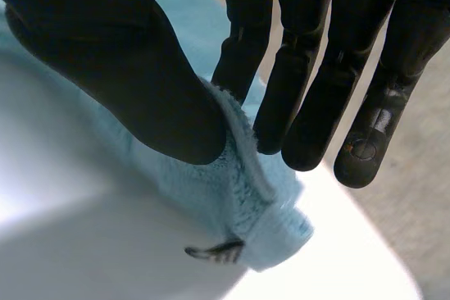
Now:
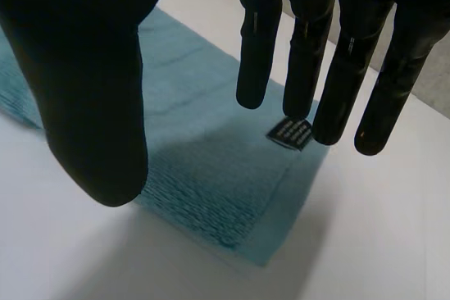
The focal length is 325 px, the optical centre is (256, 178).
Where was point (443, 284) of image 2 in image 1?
out of view
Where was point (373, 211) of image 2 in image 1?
out of view
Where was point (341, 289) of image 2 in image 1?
out of view
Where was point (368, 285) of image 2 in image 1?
out of view
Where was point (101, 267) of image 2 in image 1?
out of view
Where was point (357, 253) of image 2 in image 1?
out of view
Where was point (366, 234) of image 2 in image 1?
out of view
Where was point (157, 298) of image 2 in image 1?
out of view
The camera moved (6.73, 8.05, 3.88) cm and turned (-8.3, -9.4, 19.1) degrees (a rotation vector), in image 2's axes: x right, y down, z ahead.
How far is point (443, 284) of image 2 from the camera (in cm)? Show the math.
In image 1: out of view, so can't triangulate
Depth ≈ 22.3 cm
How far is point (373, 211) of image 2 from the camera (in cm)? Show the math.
In image 1: out of view, so can't triangulate
Depth ≈ 24.7 cm
